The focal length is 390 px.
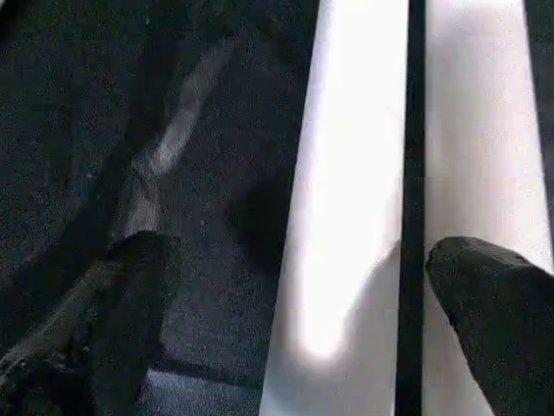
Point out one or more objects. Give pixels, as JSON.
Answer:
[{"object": "nearer-to-tabletop leg", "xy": [341, 226]}]

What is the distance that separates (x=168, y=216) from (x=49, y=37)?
0.10 metres

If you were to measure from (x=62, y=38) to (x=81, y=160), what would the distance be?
58 millimetres

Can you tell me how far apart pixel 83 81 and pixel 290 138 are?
0.09m

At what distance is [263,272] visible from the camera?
0.13 meters

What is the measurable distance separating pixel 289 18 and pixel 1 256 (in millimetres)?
146

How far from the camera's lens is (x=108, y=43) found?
6.40 inches

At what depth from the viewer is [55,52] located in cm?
16.1

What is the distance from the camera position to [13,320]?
12.8 cm

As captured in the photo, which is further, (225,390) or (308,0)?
(308,0)

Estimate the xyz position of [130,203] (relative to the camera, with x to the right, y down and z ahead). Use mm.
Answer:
(-53, -2, 142)

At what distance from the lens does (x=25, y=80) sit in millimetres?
156

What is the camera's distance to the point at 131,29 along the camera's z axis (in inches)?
6.48

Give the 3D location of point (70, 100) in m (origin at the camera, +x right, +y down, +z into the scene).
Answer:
(-0.082, -0.043, 0.154)

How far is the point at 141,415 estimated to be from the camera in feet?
0.39

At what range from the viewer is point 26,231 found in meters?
0.14
